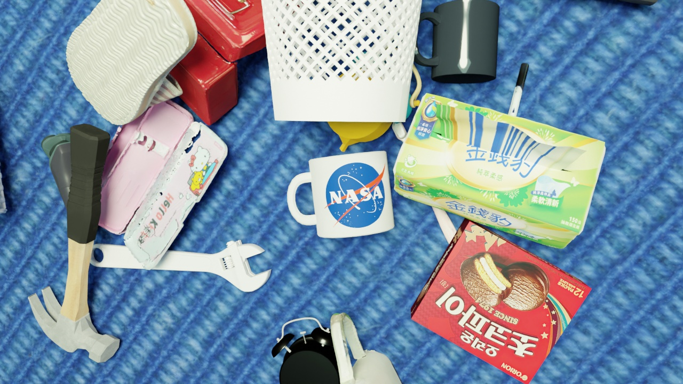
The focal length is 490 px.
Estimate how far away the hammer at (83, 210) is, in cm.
63.6
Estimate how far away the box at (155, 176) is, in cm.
64.7
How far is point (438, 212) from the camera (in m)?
0.587
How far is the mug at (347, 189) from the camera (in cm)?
57.4
